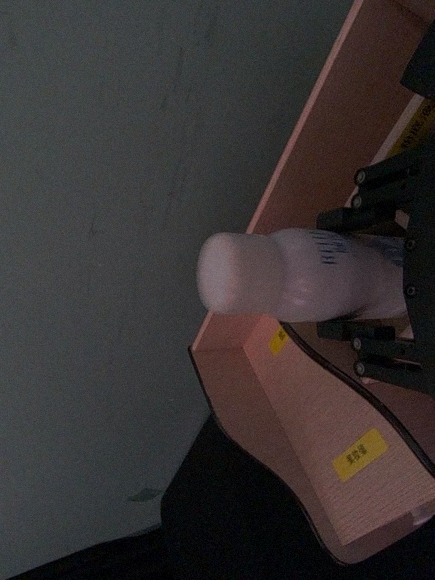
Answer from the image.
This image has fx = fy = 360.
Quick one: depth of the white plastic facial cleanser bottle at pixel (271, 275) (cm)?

13.0 cm

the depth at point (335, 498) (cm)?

24.4 cm

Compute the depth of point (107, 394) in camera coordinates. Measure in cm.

44.9 cm

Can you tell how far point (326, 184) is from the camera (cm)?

23.7 cm

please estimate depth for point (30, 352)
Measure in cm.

35.3 cm

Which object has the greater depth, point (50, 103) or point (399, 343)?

point (50, 103)

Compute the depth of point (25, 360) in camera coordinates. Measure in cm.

35.8 cm

